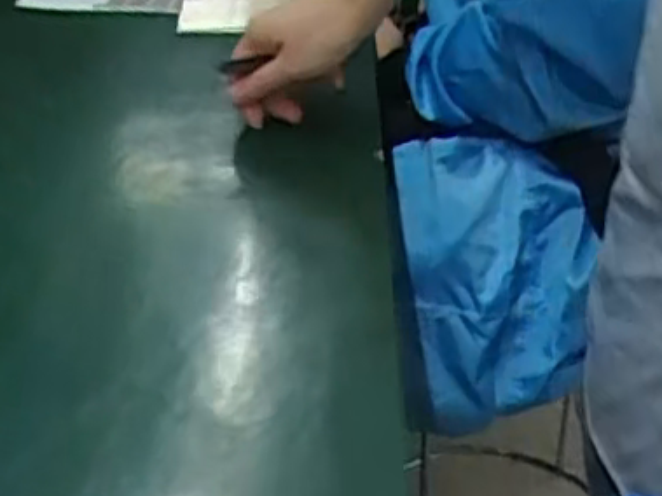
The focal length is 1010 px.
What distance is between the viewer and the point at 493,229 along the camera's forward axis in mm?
868

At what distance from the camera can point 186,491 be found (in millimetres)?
451

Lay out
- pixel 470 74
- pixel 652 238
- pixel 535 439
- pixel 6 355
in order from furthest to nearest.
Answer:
pixel 535 439 > pixel 470 74 > pixel 652 238 > pixel 6 355

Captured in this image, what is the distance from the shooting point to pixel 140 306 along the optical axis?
23.39 inches

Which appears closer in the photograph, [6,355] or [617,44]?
[6,355]

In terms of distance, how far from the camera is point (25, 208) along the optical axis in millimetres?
690

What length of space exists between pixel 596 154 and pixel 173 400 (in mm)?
563

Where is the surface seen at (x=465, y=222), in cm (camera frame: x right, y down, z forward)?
(11.4, -2.2, 86.4)

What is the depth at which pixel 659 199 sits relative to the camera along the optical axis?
2.075 feet

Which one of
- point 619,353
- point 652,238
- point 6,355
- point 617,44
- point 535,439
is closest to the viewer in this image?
point 6,355

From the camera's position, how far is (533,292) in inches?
35.63

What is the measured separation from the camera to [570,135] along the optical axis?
0.870 metres

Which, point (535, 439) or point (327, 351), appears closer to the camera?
point (327, 351)

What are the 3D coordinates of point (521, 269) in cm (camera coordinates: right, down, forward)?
(16.7, 1.9, 89.5)

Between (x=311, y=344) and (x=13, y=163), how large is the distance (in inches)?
12.63

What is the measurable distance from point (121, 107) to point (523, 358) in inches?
16.22

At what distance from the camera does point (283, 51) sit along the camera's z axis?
0.705m

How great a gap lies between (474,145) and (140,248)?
1.203 feet

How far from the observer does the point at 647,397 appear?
27.39 inches

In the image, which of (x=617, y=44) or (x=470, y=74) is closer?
(x=617, y=44)

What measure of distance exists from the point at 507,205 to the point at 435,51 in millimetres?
147

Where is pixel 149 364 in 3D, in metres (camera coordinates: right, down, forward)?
(-0.097, 0.062, 0.537)

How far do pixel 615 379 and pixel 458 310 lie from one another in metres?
0.191
